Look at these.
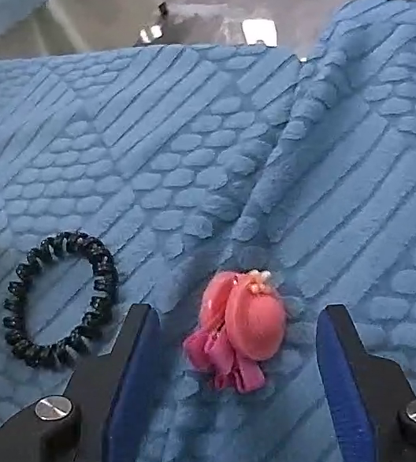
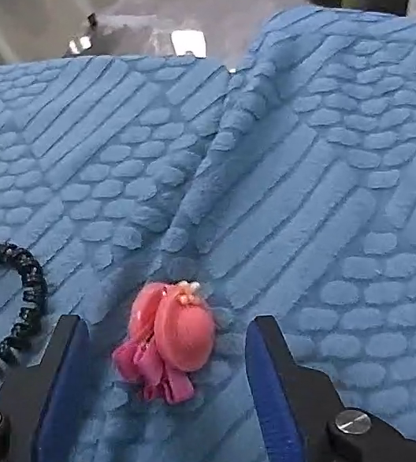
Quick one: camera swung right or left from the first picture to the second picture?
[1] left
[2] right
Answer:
[2]
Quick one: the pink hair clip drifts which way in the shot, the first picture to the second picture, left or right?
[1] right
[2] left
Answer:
[2]
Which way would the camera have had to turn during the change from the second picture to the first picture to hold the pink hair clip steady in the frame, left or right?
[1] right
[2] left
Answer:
[1]
